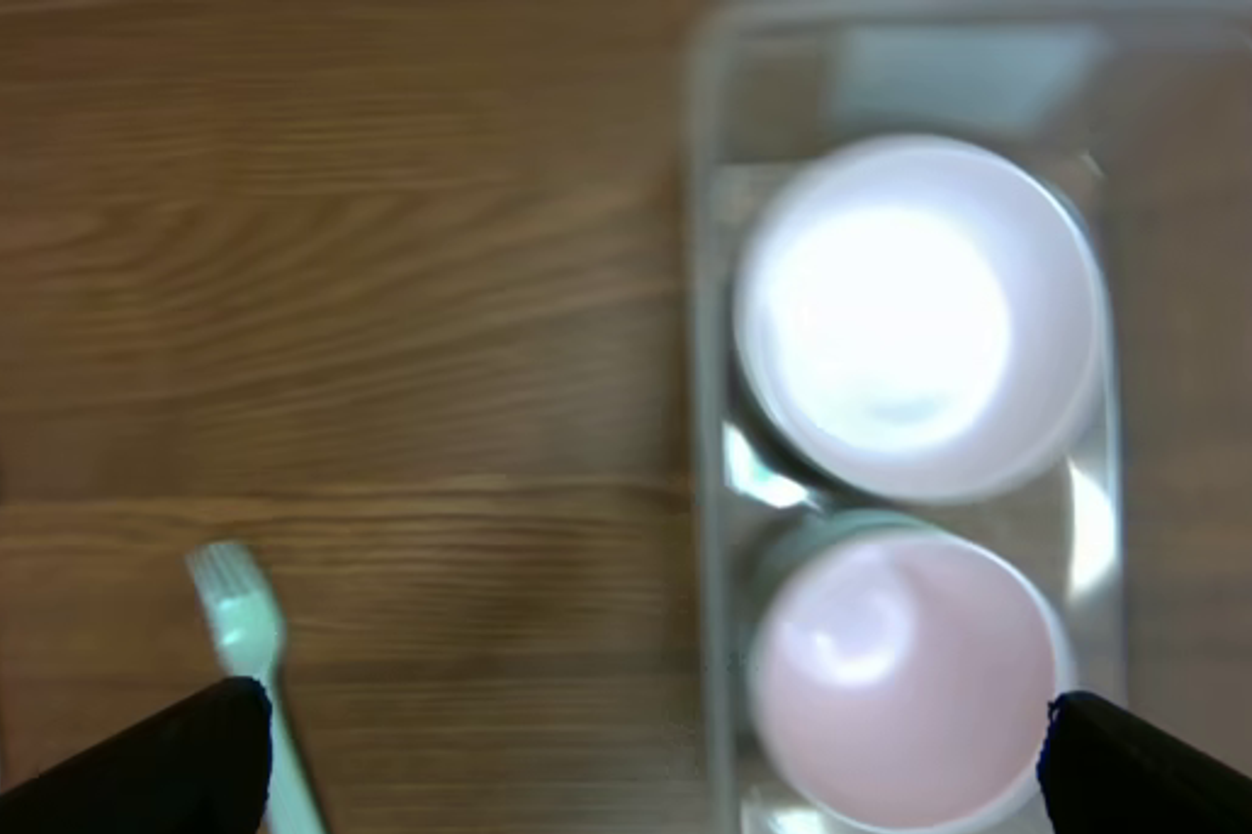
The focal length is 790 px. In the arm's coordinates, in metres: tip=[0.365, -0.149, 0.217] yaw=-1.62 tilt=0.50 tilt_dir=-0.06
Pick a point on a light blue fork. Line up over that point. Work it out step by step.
Light blue fork: at (241, 611)
Spot straight below the gripper: (657, 548)
Gap right in the picture ≈ -0.167 m
Gap up in the picture ≈ -0.026 m
Picture right, in the arm's axes = (cos(yaw), sin(yaw)) = (cos(-1.62), sin(-1.62)) = (-0.049, -0.999)
Picture up, in the arm's axes = (-sin(yaw), cos(yaw)) = (0.999, -0.049)
Move = gap right × picture right + gap up × picture up = -0.167 × (-0.049, -0.999) + (-0.026) × (0.999, -0.049) = (-0.018, 0.168) m
New position = tip + move = (0.365, -0.149) + (-0.018, 0.168) = (0.347, 0.019) m
Length of the move = √((-0.018)² + 0.168²) = 0.169 m
Already lined up (within 0.02 m)? 0.169 ≥ 0.02, so no
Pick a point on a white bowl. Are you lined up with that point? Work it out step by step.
White bowl: at (922, 324)
Spot straight below the gripper: (657, 548)
Gap right in the picture ≈ 0.100 m
Gap up in the picture ≈ 0.087 m
Picture right, in the arm's axes = (cos(yaw), sin(yaw)) = (cos(-1.62), sin(-1.62)) = (-0.049, -0.999)
Picture up, in the arm's axes = (-sin(yaw), cos(yaw)) = (0.999, -0.049)
Move = gap right × picture right + gap up × picture up = 0.100 × (-0.049, -0.999) + 0.087 × (0.999, -0.049) = (0.082, -0.104) m
New position = tip + move = (0.365, -0.149) + (0.082, -0.104) = (0.447, -0.253) m
Length of the move = √(0.082² + (-0.104)²) = 0.132 m
Lined up (within 0.02 m)? 0.132 ≥ 0.02, so no
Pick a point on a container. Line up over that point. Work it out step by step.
Container: at (1155, 100)
Spot straight below the gripper: (657, 548)
Gap right in the picture ≈ 0.207 m
Gap up in the picture ≈ 0.187 m
Picture right, in the arm's axes = (cos(yaw), sin(yaw)) = (cos(-1.62), sin(-1.62)) = (-0.049, -0.999)
Picture up, in the arm's axes = (-sin(yaw), cos(yaw)) = (0.999, -0.049)
Move = gap right × picture right + gap up × picture up = 0.207 × (-0.049, -0.999) + 0.187 × (0.999, -0.049) = (0.177, -0.216) m
New position = tip + move = (0.365, -0.149) + (0.177, -0.216) = (0.542, -0.365) m
Length of the move = √(0.177² + (-0.216)²) = 0.279 m
Already lined up (within 0.02 m)? 0.279 ≥ 0.02, so no
